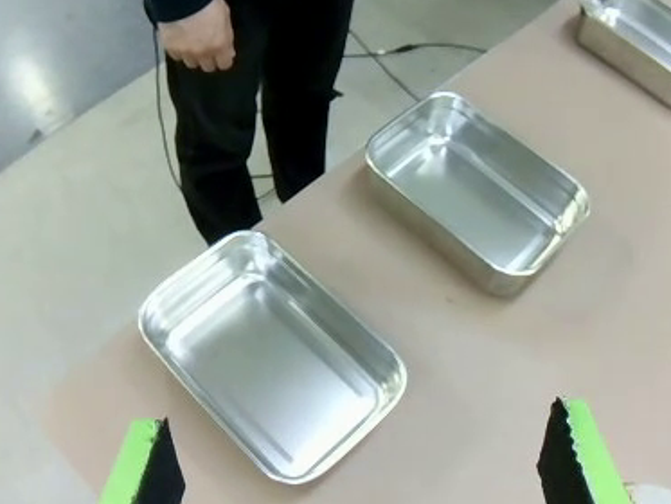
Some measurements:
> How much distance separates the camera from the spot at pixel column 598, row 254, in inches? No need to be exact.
about 23 inches
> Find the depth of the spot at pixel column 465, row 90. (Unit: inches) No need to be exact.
about 27 inches
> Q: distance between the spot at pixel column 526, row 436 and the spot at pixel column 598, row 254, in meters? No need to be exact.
about 0.19 meters
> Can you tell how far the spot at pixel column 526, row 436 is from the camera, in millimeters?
about 490 millimeters
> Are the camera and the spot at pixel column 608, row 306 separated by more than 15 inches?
yes
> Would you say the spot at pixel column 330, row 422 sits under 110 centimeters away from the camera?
yes
